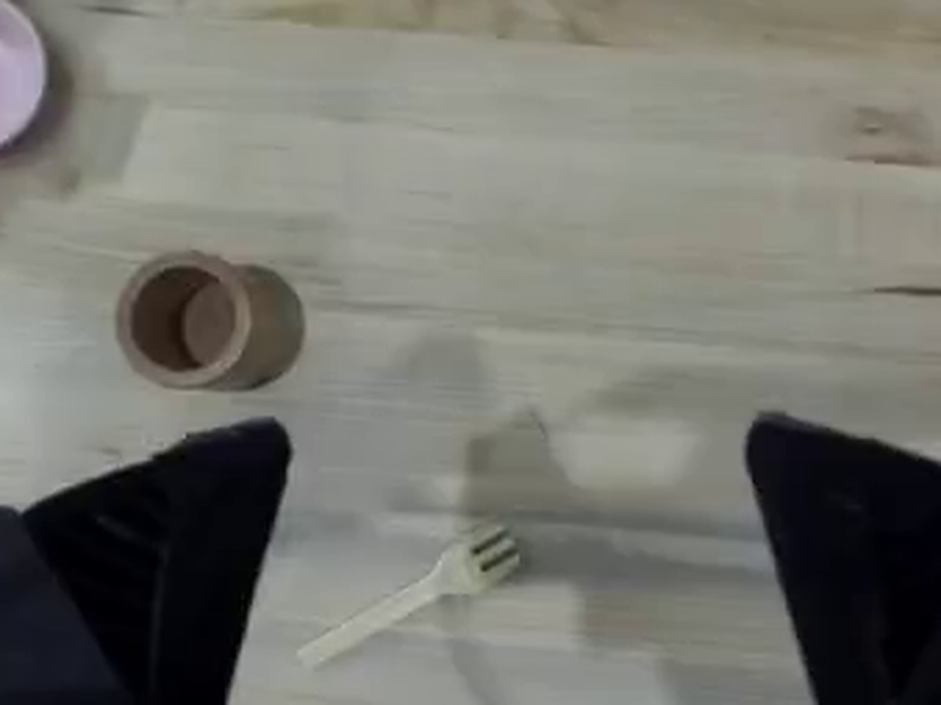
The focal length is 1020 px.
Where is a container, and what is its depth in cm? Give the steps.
Location: (204, 320)
Edge pixels: (115, 320), (303, 320)
Size in pixels = 303 − 115 = 188 px
True size ≈ 8.1 cm
Distance from the camera = focal length × true size ÷ size in pixels = 1020 × 8.1 ÷ 188 = 43.9 cm
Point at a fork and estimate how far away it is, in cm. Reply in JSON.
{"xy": [412, 595], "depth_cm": 46.7}
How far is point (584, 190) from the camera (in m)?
0.476
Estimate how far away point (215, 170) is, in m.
0.484
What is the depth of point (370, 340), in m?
0.477
